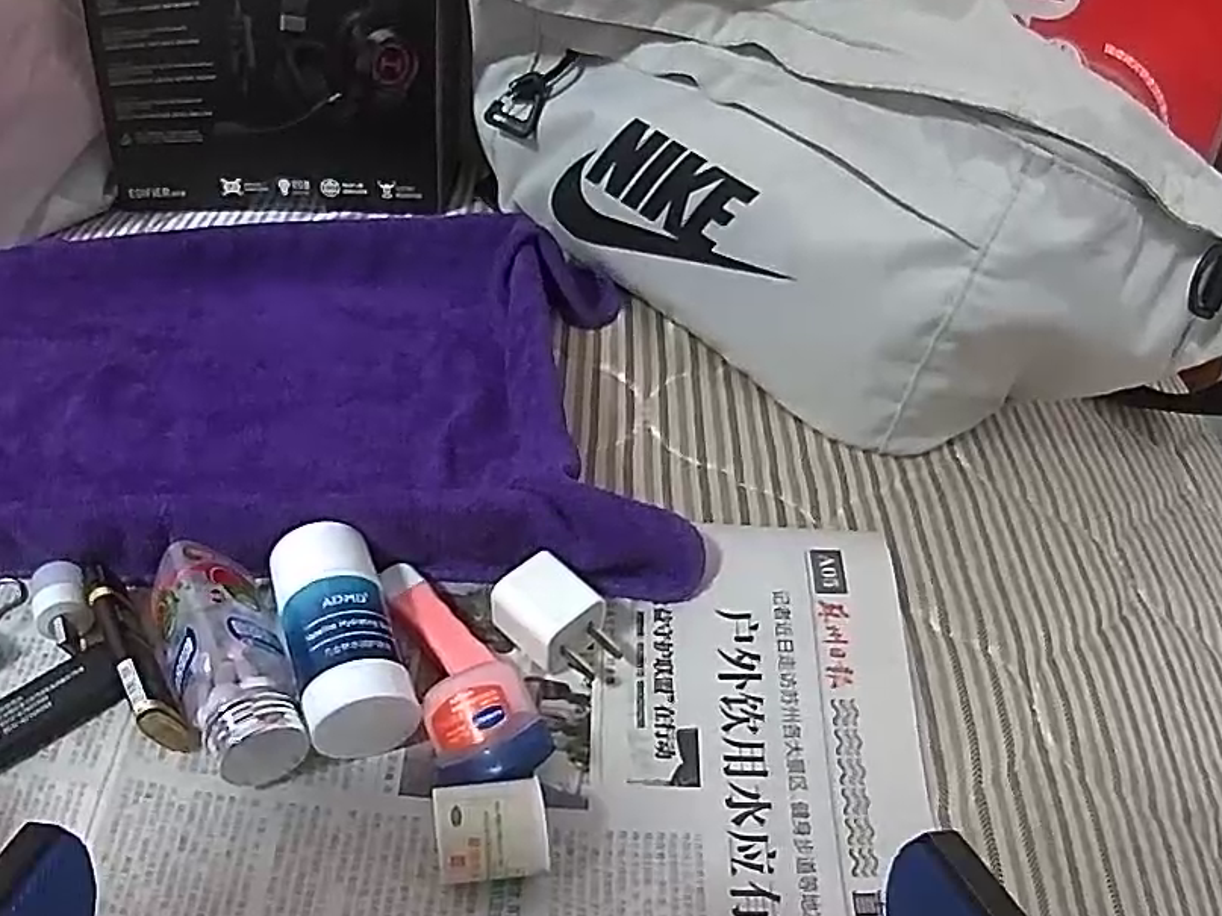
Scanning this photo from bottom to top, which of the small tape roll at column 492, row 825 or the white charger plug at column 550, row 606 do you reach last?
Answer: The white charger plug.
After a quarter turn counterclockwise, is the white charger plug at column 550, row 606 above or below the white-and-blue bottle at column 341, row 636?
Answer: Above.
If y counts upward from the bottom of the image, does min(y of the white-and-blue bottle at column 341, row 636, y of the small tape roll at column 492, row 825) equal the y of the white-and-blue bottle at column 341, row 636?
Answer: No.
